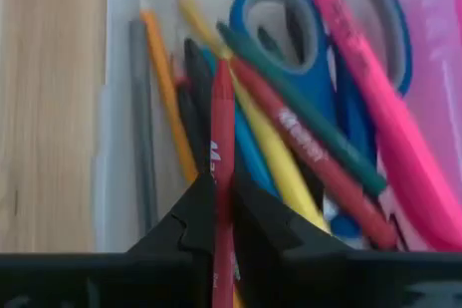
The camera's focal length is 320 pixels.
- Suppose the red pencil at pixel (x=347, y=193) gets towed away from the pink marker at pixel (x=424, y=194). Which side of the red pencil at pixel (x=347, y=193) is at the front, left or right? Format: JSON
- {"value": "left"}
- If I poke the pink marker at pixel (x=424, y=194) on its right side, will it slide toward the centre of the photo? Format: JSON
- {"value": "yes"}
